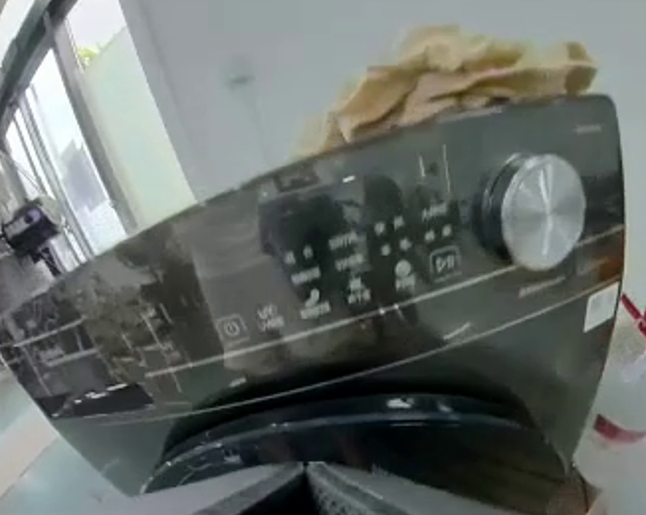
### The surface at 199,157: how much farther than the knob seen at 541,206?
0.976m

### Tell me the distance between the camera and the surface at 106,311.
0.187m

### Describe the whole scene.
A dark front-loading washing machine or dryer fills most of the view, with a silver dial and lit or printed symbols on its control panel. A crumpled yellowish cloth lies on top of it, and part of its door shows below the panel. Windows are on the left, and the tips of a gripper show at the bottom edge.

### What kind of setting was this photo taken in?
It looks like a bright indoor space with pale walls and tall windows on the left.

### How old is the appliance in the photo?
The photo can't tell me how old the appliance is.

